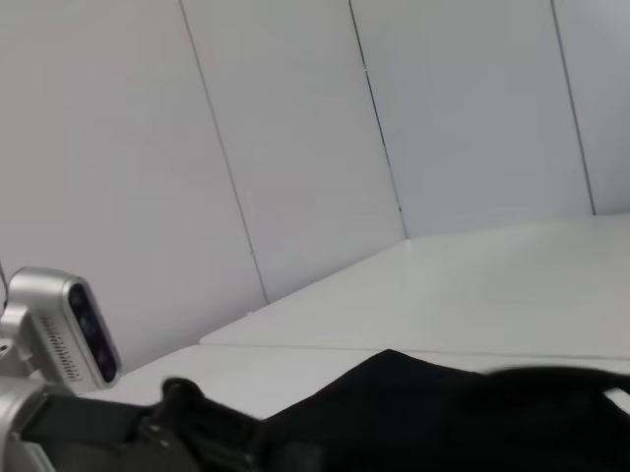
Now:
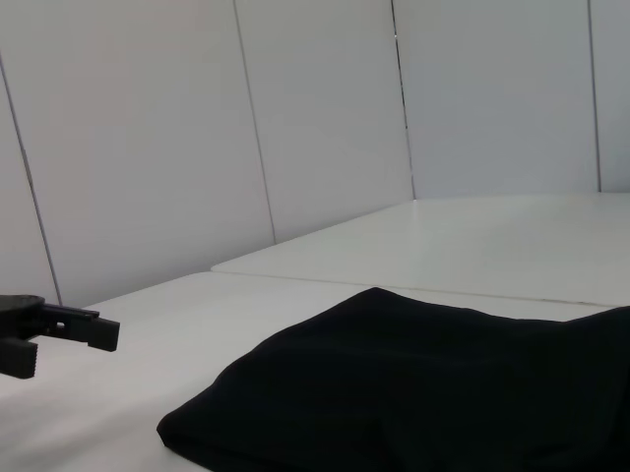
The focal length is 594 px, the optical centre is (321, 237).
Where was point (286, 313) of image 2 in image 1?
[277, 393]
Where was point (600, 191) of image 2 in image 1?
[595, 214]
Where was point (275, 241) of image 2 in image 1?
[266, 299]
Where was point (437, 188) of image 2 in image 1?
[428, 224]
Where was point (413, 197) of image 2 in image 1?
[405, 235]
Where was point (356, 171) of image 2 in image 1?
[343, 217]
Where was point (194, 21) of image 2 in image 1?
[159, 87]
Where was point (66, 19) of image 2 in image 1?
[24, 102]
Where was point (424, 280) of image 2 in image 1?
[421, 339]
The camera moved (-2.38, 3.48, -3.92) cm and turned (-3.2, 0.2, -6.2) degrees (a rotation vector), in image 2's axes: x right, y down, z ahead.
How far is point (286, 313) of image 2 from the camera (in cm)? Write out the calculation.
In image 1: (277, 393)
Lens distortion: small
With the camera's turn undone = (277, 393) rotated by (3.2, -0.2, 6.2) degrees = (261, 352)
Parallax in y = 352 - 313 = 39 px
Pixels from centre = 352 - 237 = 115 px
Depth = (focal length * move down - pixels from centre * move ahead) / parallax = (594 * 3.48 - 115 * (-3.92)) / 39 = (2067.12 - (-450.8)) / 39 = 2517.92 / 39 = 64.6 cm
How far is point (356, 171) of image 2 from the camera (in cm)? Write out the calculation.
In image 1: (343, 217)
Lens distortion: small
With the camera's turn undone = (343, 217) rotated by (3.2, -0.2, 6.2) degrees = (345, 186)
Parallax in y = 186 - 171 = 15 px
Pixels from centre = 186 - 237 = -51 px
Depth = (focal length * move down - pixels from centre * move ahead) / parallax = (594 * 3.48 - (-51) * (-3.92)) / 15 = (2067.12 - 199.92) / 15 = 1867.2 / 15 = 124.5 cm
